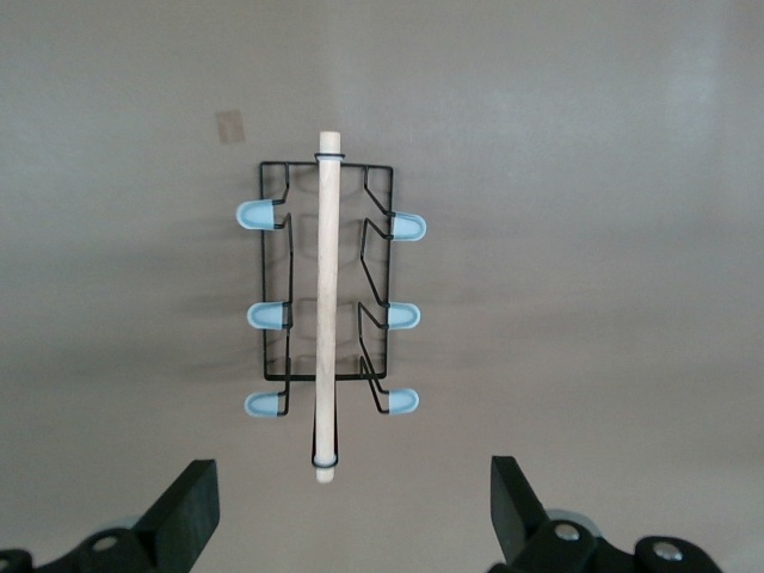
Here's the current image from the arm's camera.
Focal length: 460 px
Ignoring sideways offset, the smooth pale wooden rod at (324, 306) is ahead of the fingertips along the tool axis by 153 millimetres.
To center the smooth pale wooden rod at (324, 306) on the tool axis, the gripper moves 32 millimetres to the left and 39 millimetres up.
